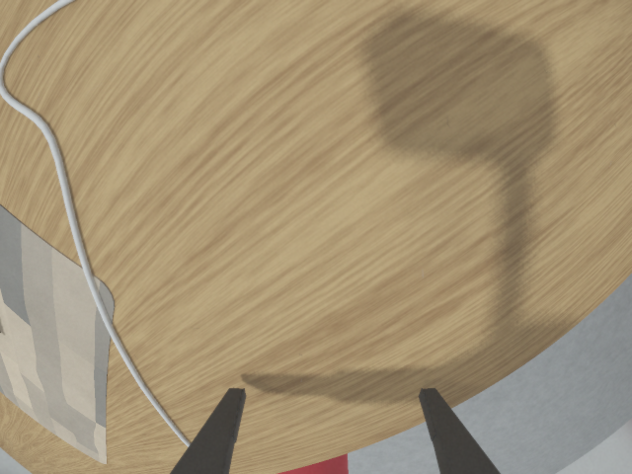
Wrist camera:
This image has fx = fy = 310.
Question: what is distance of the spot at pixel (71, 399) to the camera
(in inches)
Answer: 6.4 inches

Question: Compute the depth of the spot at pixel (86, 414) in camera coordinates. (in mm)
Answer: 170 millimeters

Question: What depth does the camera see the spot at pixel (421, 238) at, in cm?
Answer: 10.6 centimeters

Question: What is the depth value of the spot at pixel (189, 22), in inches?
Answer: 3.0 inches

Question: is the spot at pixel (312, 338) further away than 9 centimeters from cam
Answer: yep

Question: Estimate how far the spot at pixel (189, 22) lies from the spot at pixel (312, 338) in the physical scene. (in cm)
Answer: 12.8 centimeters

